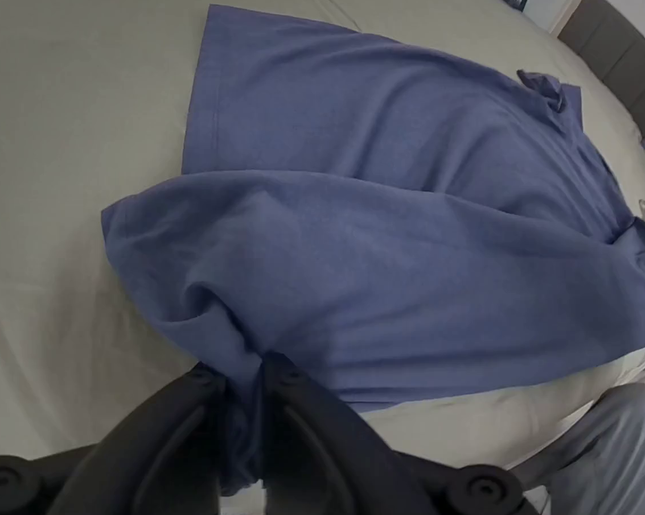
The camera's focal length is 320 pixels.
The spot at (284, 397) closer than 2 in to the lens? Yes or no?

no

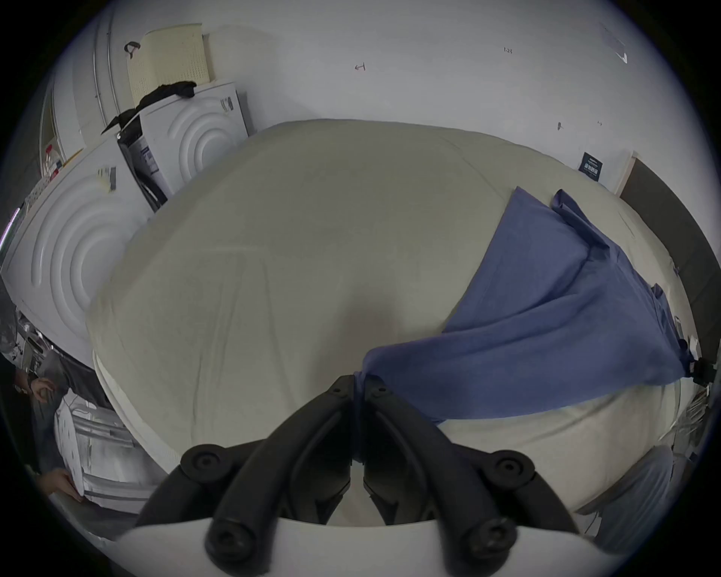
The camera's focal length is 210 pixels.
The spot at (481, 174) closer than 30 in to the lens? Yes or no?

yes

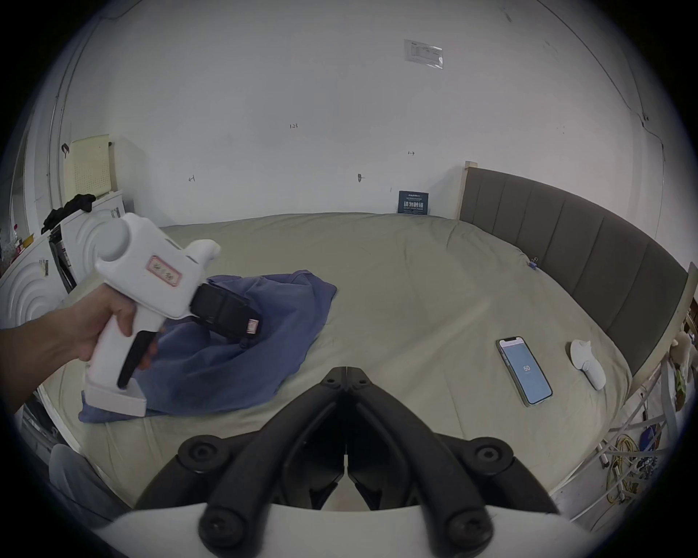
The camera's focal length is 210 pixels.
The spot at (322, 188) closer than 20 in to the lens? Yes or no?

no

